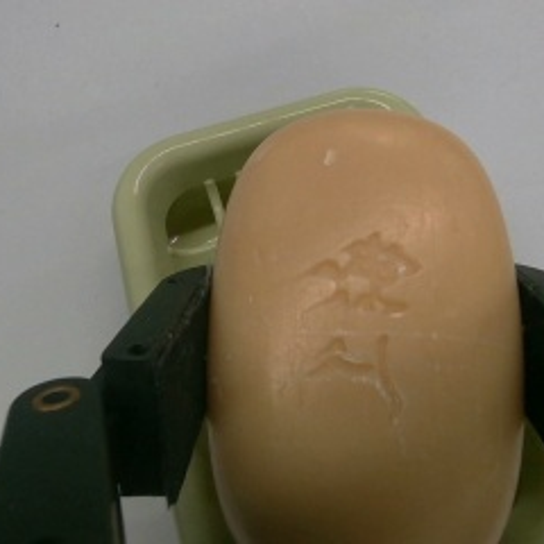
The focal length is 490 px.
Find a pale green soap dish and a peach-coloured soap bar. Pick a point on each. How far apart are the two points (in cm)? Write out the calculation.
Pale green soap dish: at (173, 189), depth ≈ 13.2 cm
Peach-coloured soap bar: at (368, 347), depth ≈ 7.4 cm
Offset across the image ≈ 5.6 cm
Depth offset = 13.2 - 7.4 = 5.8 cm
Distance = sqrt(offset across the image^2 + depth offset^2) = sqrt(5.6^2 + 5.8^2) = 8.1 cm
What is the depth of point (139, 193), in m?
0.126
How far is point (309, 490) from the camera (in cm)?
7.2
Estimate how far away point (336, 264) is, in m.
0.078
